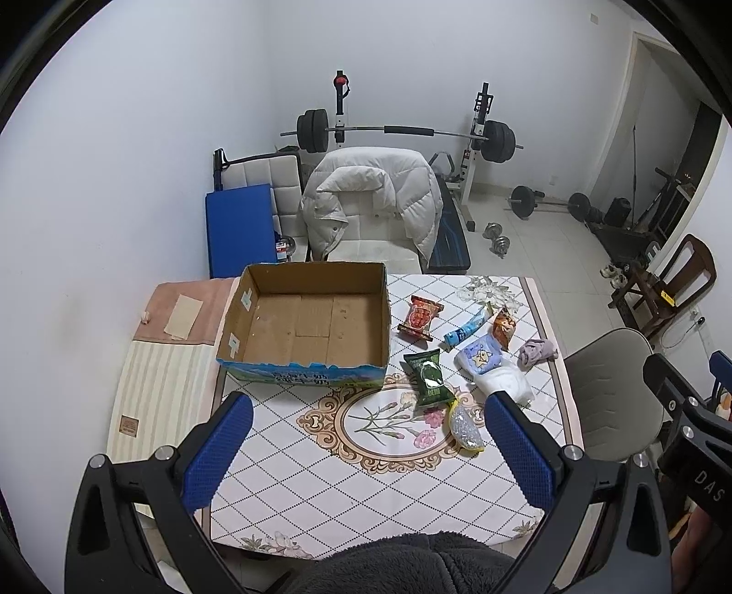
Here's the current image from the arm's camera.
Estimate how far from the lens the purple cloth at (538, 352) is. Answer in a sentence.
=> Along the camera's viewing axis, the purple cloth at (538, 352) is 566 millimeters out.
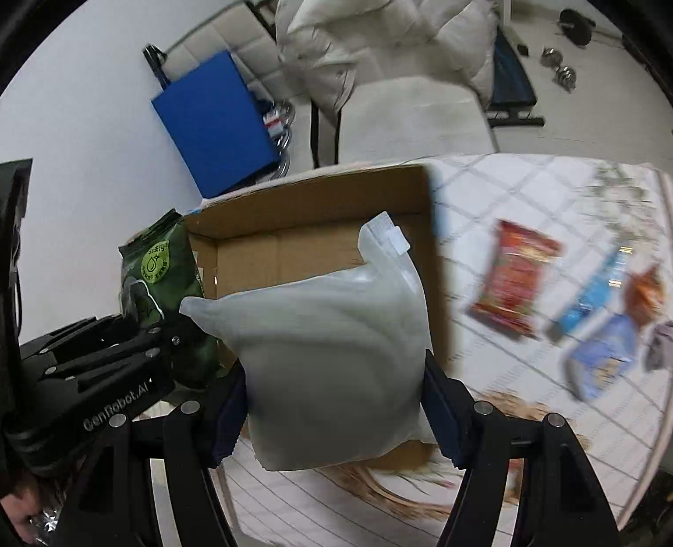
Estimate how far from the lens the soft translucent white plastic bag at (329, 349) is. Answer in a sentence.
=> Along the camera's viewing axis, the soft translucent white plastic bag at (329, 349) is 98 millimeters out.
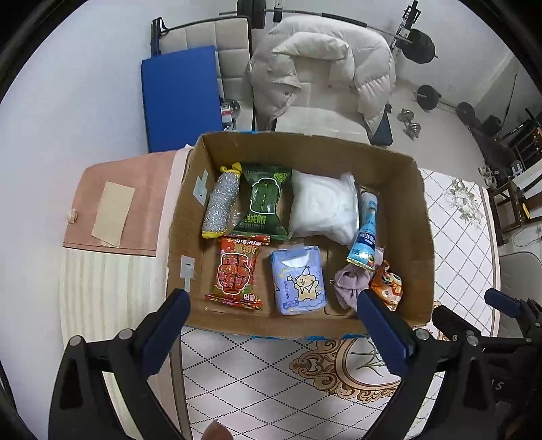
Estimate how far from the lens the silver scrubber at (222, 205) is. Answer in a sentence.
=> Along the camera's viewing axis, the silver scrubber at (222, 205) is 295 millimeters out.
